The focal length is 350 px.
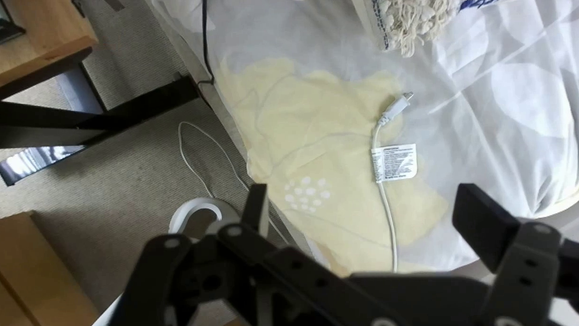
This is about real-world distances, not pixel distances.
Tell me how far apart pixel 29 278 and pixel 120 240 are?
0.903 feet

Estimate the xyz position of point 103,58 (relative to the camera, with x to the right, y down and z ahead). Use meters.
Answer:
(-0.622, -0.348, 1.169)

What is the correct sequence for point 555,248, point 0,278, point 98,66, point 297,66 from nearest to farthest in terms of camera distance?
point 555,248 < point 297,66 < point 0,278 < point 98,66

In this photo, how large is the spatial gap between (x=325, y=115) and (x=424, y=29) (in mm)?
172

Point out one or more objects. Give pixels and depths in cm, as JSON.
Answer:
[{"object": "fringed pillow", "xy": [410, 19], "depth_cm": 43.2}, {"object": "white plug", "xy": [397, 106], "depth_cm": 50.5}, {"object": "bed", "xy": [315, 47], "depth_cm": 50.8}, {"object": "printed tag", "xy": [394, 162], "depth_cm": 52.2}, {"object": "floor", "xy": [132, 180], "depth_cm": 121.0}]

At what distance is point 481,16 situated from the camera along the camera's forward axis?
53.5cm

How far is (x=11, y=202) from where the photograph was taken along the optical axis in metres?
1.18

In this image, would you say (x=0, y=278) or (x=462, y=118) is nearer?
(x=462, y=118)

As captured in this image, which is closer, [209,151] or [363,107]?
[363,107]

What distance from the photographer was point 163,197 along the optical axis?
1.23 m

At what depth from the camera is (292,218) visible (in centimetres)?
56.2

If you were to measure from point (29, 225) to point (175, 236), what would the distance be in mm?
1294

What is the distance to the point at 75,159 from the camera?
1188mm

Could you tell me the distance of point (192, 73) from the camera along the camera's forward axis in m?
0.84

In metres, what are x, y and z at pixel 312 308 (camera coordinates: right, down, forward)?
(0.005, 0.032, 0.077)

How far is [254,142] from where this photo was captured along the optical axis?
1.795 ft

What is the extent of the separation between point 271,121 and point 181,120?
2.537 feet

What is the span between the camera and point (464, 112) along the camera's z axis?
1.732 feet
